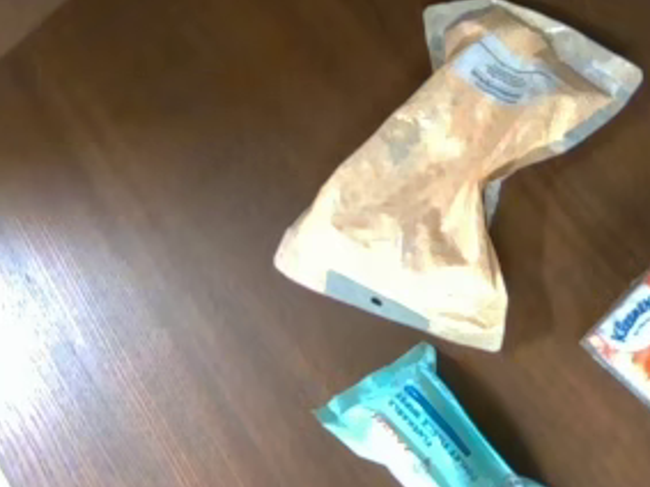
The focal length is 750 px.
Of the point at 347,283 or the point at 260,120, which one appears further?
the point at 260,120

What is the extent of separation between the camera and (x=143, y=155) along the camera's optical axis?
0.534 metres

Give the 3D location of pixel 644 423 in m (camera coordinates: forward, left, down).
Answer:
(0.413, -0.179, 0.101)

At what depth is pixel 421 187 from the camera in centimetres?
44.8

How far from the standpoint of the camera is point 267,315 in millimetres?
487

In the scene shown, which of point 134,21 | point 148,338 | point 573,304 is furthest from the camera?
point 134,21

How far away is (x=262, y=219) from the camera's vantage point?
19.67 inches

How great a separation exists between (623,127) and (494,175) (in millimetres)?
86

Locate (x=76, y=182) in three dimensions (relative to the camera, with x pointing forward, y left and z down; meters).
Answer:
(0.544, 0.176, -0.044)

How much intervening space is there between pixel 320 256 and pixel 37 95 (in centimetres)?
26.3

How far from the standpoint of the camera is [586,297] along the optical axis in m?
0.433

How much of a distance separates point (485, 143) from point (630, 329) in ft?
0.453

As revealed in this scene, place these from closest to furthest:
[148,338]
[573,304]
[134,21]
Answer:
[573,304] < [148,338] < [134,21]

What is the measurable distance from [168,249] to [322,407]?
15.1 cm

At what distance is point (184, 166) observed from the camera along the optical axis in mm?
522

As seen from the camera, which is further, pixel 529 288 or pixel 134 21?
pixel 134 21

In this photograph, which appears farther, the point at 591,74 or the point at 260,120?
the point at 260,120

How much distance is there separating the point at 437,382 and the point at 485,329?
0.138 ft

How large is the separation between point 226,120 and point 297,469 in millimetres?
235

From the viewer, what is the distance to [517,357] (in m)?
0.439

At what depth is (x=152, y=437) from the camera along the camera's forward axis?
0.495 meters

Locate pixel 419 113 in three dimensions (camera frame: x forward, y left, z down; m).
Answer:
(0.454, -0.059, -0.080)

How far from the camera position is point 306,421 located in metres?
0.468
